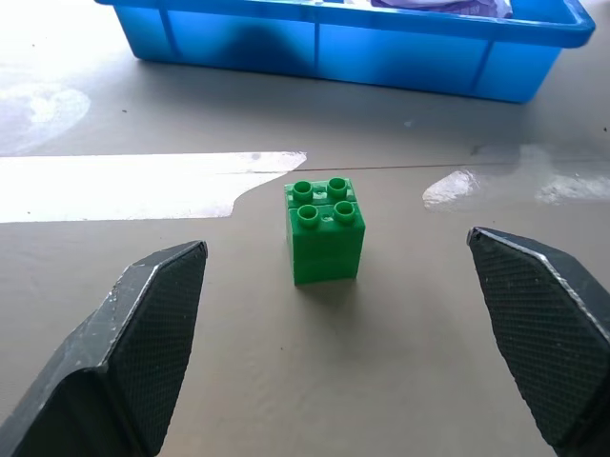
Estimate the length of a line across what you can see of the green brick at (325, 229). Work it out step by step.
True size: about 4.5 cm
Opposite edges: (321, 181), (330, 279)
Size in pixels = sqrt((330 - 321)^2 + (279 - 181)^2) = 98 px
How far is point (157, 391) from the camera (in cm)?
6.9
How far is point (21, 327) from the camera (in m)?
0.15
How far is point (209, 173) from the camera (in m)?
0.23
